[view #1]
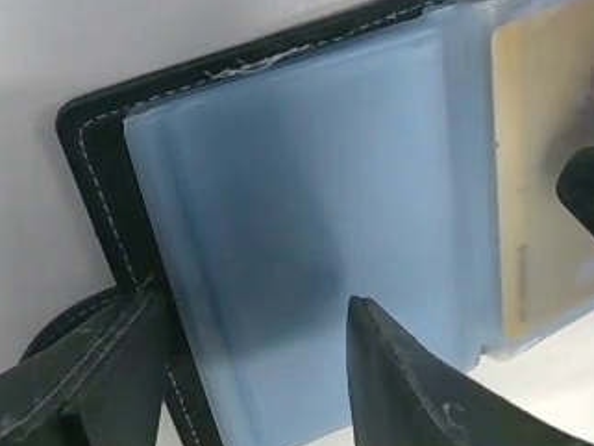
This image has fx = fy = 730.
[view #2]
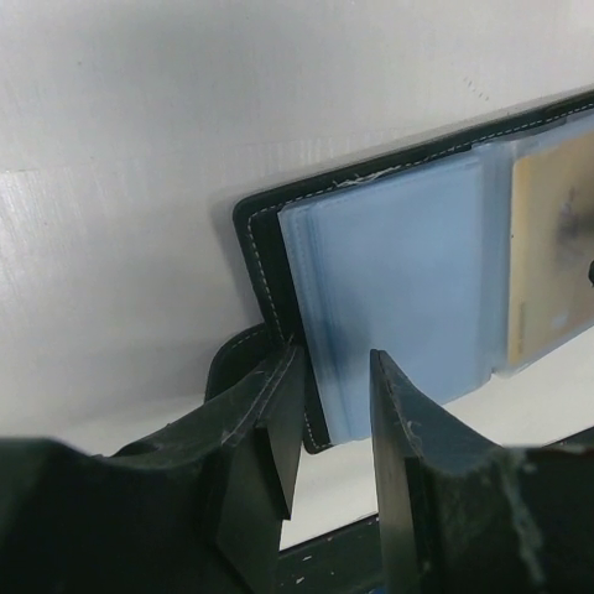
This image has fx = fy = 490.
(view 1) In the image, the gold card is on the right.
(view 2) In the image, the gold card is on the right.
